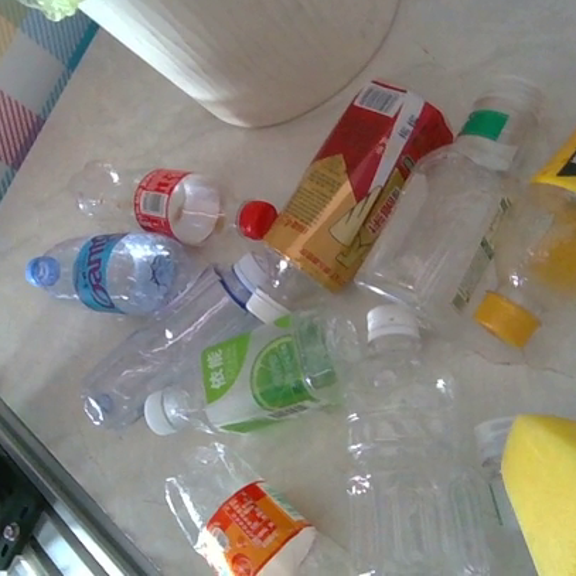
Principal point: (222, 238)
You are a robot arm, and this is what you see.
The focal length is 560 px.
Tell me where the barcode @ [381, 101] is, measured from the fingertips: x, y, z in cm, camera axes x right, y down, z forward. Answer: (10.3, -12.6, 27.3)
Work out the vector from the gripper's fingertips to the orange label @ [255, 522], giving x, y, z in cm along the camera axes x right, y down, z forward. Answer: (1.8, 13.0, 22.9)
